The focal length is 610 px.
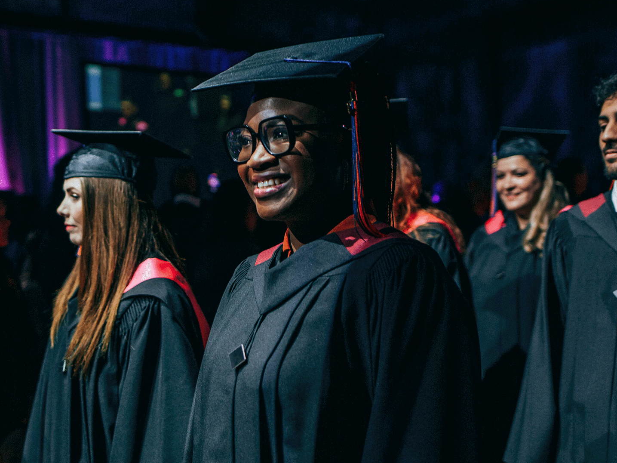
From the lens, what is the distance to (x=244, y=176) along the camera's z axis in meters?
1.35

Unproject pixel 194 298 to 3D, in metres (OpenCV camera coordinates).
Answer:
(-0.39, 0.23, 2.09)

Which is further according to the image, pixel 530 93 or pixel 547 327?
pixel 530 93

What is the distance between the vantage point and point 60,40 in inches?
313

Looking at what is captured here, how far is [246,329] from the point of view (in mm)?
1301

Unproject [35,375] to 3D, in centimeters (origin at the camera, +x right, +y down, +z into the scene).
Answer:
(-167, 88, 369)

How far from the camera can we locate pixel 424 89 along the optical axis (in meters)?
9.65

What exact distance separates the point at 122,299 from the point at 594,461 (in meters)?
1.80

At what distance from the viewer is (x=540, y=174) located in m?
3.97

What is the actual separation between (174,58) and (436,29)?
3927mm

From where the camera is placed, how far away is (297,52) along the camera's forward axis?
1322mm

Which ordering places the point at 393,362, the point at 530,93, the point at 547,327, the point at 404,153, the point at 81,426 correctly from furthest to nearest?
the point at 530,93
the point at 404,153
the point at 547,327
the point at 81,426
the point at 393,362

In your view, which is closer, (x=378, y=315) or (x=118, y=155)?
(x=378, y=315)

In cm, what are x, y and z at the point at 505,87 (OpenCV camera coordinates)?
(274, -200, 860)

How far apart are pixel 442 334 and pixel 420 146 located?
886cm

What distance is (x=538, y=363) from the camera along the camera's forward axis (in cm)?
264

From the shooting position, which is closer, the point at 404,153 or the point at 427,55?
the point at 404,153

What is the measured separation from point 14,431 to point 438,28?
7.99 metres

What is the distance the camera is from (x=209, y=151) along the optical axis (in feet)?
29.2

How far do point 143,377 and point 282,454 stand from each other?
2.69 feet

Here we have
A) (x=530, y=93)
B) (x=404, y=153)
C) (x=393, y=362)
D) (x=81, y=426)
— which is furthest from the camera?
(x=530, y=93)

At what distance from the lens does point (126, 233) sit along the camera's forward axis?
6.95ft

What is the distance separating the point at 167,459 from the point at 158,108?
743 cm
